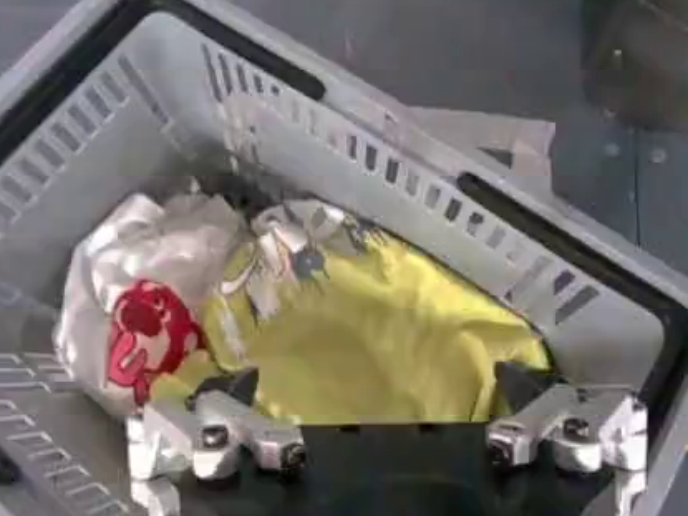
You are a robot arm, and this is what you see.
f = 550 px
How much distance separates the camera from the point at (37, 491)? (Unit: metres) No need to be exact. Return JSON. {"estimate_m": 0.31}
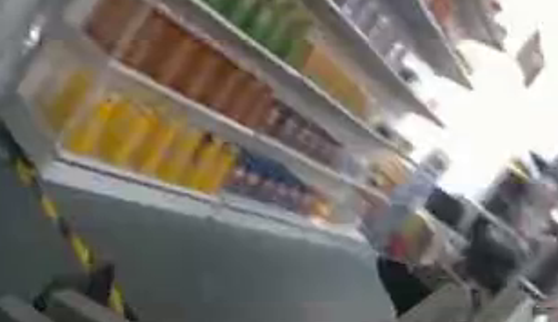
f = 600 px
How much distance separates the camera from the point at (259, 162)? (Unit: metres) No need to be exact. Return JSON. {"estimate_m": 2.75}
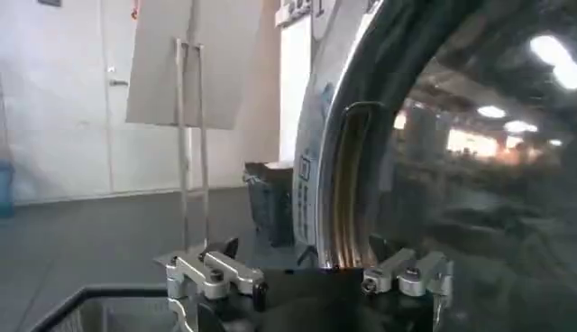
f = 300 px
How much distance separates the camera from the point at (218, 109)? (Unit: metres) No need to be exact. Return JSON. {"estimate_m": 1.51}
